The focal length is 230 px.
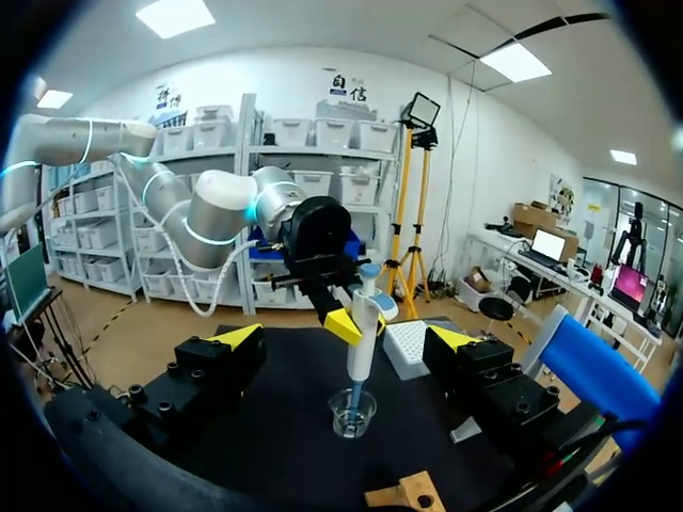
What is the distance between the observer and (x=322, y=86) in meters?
1.768

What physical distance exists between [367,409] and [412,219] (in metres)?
2.220

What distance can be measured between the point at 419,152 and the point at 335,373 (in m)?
2.273

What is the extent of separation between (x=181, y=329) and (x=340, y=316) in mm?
1877

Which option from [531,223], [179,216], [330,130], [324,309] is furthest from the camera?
[531,223]

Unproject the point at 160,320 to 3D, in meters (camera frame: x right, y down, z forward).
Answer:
(-1.635, 0.619, 1.408)

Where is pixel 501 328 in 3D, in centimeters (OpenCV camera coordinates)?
(151.0, 75.8, 172.1)

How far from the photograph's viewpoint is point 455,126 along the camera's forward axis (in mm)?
2085

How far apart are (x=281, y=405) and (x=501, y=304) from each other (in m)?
1.767

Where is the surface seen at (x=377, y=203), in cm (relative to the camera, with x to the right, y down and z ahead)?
(29.2, -44.4, 207.7)

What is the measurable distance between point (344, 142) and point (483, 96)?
2224 mm

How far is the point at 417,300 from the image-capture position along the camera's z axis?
2302 millimetres

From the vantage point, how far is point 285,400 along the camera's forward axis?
0.343 meters

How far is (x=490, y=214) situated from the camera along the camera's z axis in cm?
250.4

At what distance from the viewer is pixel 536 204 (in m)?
2.463

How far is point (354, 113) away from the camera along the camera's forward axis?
189.3 centimetres

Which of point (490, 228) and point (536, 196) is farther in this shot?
point (536, 196)

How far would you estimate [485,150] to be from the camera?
7.330 feet

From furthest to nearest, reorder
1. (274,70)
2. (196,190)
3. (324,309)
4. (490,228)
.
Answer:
1. (490,228)
2. (274,70)
3. (196,190)
4. (324,309)

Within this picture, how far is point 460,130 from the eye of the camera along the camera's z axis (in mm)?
2108

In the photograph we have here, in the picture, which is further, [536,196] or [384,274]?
[536,196]

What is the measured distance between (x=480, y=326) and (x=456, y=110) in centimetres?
237.0

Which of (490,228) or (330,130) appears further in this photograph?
(490,228)
